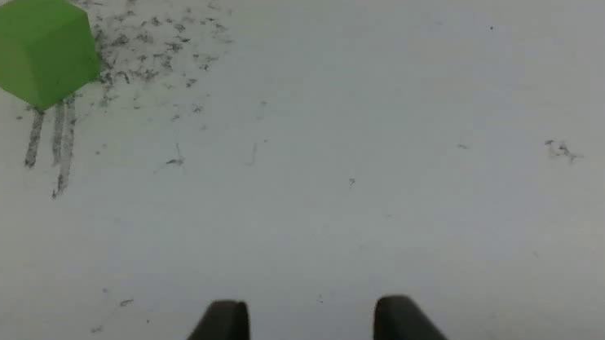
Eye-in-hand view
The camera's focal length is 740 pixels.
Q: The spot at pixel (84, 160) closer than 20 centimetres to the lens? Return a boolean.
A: false
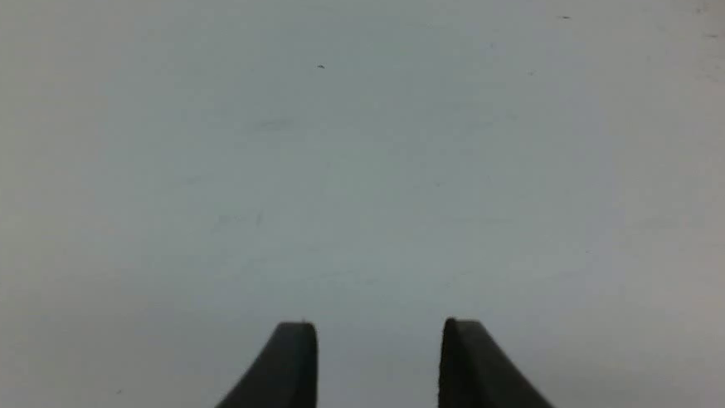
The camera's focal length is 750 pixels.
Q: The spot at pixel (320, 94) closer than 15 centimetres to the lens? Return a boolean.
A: false
